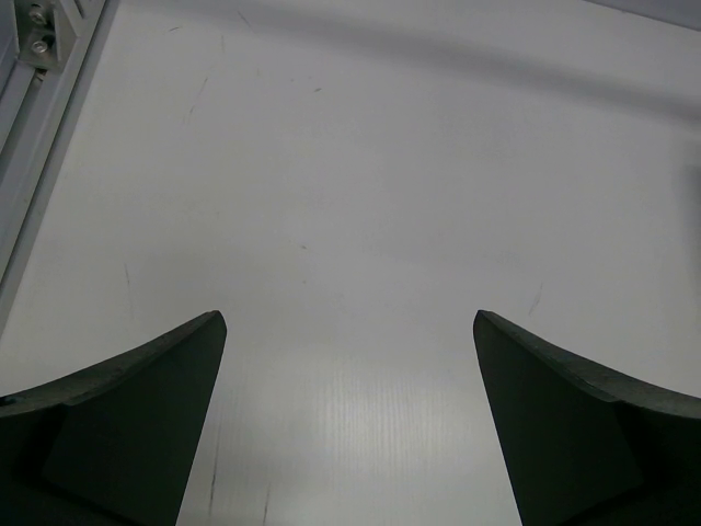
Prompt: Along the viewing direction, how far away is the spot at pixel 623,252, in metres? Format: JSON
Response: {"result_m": 0.474}

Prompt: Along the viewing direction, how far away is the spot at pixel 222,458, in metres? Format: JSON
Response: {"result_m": 0.328}

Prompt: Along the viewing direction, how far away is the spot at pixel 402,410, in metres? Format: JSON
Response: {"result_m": 0.367}

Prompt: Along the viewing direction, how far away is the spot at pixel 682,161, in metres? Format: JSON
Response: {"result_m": 0.544}

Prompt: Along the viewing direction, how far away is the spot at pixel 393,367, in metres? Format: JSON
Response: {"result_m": 0.378}

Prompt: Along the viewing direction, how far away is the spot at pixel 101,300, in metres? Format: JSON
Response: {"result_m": 0.346}

